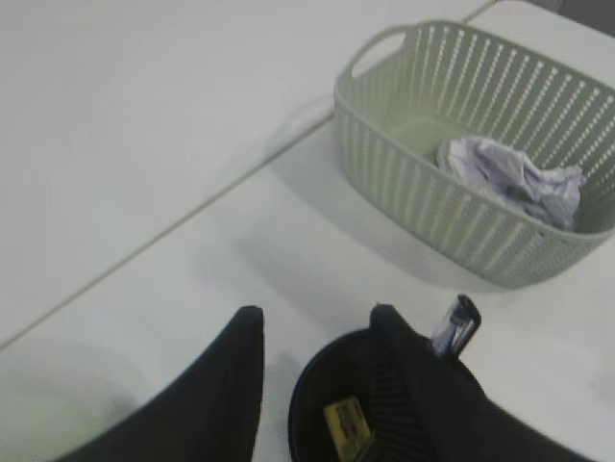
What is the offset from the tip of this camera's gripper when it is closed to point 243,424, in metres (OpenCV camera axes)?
(-0.015, 0.009, -0.028)

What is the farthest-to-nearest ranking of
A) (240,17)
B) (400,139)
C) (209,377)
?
(240,17), (400,139), (209,377)

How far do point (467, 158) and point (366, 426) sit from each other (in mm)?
220

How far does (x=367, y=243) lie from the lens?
0.367 m

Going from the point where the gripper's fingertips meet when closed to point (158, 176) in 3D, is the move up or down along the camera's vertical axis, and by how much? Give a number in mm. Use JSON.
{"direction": "up", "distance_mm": 65}

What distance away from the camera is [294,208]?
15.22 inches

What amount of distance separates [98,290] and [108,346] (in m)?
0.044

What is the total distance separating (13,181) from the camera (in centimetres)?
39.5

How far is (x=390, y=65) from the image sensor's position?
39.4cm

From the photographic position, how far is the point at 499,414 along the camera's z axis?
73 mm

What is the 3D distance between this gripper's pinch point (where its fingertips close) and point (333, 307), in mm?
217

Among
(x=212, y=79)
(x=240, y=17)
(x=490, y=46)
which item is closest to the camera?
(x=490, y=46)

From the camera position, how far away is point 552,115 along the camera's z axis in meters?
0.383

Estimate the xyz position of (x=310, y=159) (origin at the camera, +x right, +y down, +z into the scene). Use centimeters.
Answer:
(0.2, -5.0, 42.0)

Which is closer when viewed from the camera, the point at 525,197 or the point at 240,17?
the point at 525,197

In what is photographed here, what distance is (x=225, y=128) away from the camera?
0.441m

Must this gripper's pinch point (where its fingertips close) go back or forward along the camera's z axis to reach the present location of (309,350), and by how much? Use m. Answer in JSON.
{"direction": "forward", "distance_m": 0.194}

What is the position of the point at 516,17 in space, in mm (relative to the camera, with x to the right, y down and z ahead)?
(248, -235, 569)

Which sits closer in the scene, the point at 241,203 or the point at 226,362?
the point at 226,362

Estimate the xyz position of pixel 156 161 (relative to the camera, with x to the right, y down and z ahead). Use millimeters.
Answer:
(-133, -47, 414)

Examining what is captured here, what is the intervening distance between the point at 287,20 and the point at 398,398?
536 millimetres

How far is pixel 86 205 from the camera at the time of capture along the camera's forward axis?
383mm

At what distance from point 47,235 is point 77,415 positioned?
0.577ft

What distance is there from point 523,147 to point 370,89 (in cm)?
14.5

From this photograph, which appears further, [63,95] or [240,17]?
[240,17]

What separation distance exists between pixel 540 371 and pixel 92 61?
1.620ft

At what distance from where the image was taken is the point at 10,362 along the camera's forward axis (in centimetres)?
30.5
